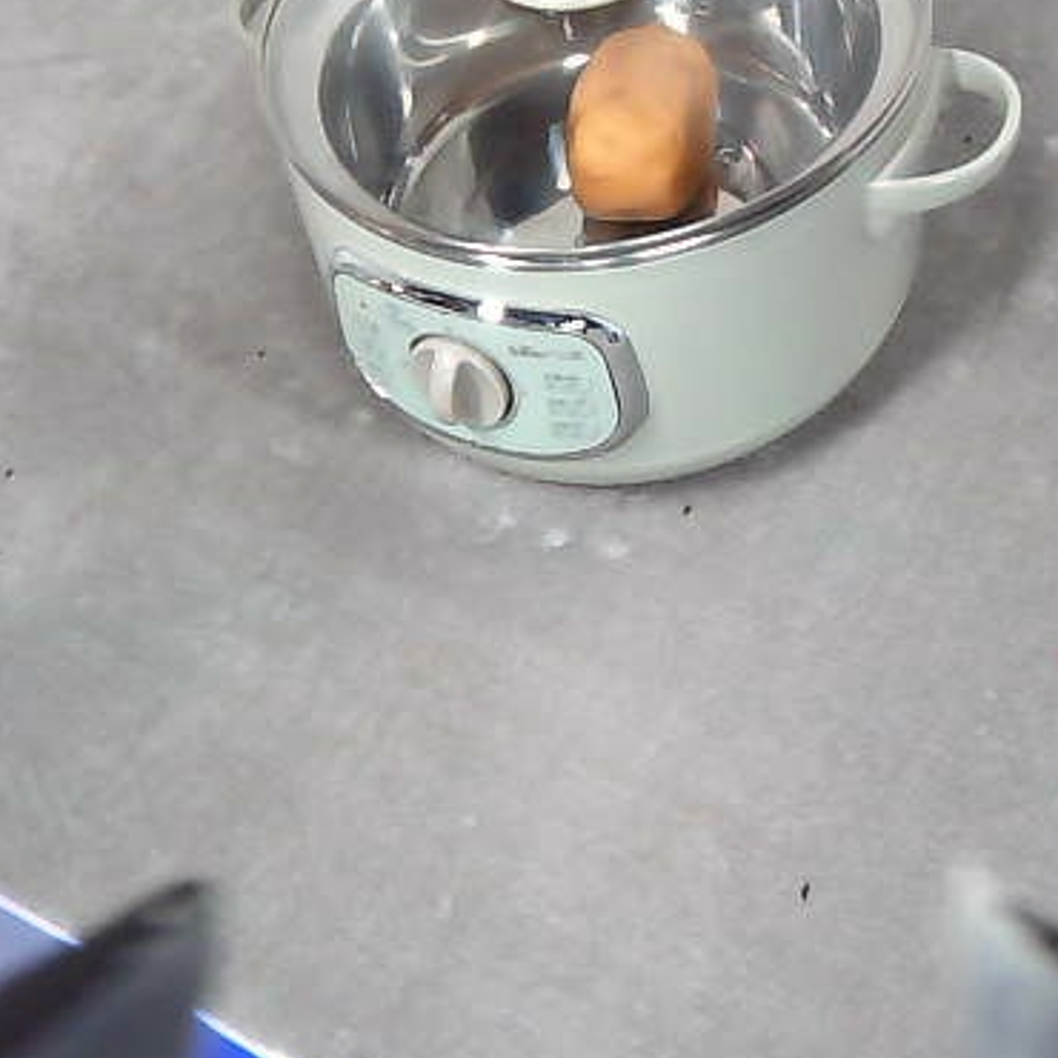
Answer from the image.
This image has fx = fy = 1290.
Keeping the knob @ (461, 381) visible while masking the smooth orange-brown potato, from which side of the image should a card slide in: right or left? Right
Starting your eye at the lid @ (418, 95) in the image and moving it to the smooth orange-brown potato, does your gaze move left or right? Right
